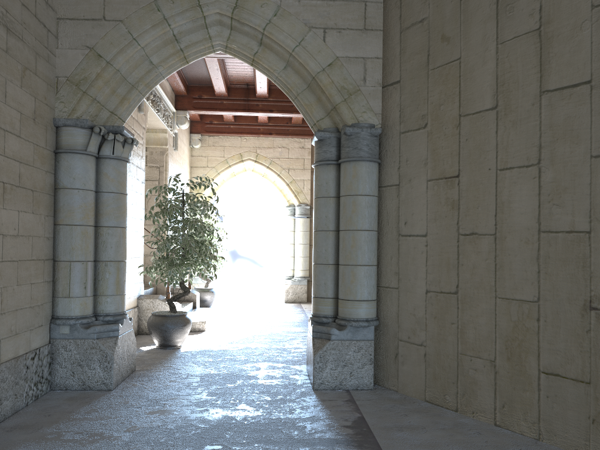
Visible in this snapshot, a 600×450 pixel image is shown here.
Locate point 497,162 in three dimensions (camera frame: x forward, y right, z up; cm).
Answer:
(277, 105, 47)

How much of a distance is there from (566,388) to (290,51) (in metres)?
2.58

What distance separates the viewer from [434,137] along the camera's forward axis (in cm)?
315

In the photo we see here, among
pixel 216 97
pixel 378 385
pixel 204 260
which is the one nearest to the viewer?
pixel 378 385

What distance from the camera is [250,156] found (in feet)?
30.2

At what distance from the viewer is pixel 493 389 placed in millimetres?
2763

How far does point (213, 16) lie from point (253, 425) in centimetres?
261

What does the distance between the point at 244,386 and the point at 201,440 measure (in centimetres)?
101

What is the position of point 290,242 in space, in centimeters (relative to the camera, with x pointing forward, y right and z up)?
(938, -17, 12)

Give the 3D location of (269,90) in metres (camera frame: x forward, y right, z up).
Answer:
(7.60, -0.45, 2.32)

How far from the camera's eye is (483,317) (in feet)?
9.27

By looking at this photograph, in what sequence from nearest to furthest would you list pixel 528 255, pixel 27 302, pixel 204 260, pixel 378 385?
pixel 528 255, pixel 27 302, pixel 378 385, pixel 204 260

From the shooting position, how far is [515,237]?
2.67 m

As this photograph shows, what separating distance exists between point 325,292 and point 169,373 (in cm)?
131

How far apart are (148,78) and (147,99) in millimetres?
2389

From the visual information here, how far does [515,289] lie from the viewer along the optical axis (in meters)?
2.66

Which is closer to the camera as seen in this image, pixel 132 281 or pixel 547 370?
pixel 547 370

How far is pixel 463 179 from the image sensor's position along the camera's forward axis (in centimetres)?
296

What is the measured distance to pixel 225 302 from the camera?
9.12 meters

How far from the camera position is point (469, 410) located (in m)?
2.90

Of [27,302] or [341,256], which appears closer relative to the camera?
[27,302]

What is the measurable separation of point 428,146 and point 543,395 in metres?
1.55

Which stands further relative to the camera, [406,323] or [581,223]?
[406,323]
